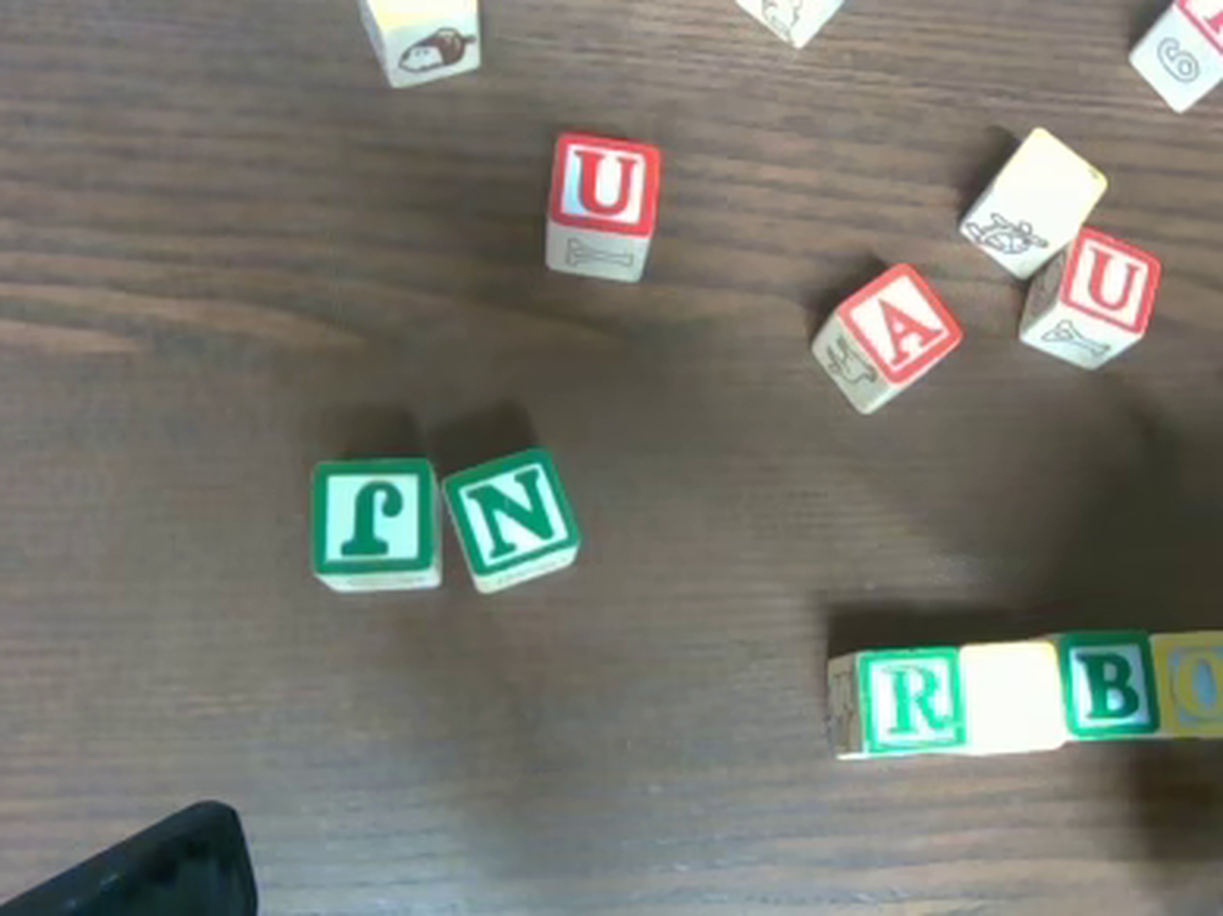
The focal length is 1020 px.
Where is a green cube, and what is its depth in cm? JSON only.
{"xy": [374, 531], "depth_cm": 26.1}
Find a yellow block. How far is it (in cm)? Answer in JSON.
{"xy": [1199, 660], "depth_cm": 29.6}
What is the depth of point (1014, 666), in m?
0.28
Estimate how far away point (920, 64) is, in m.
0.36
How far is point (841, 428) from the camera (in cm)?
32.5
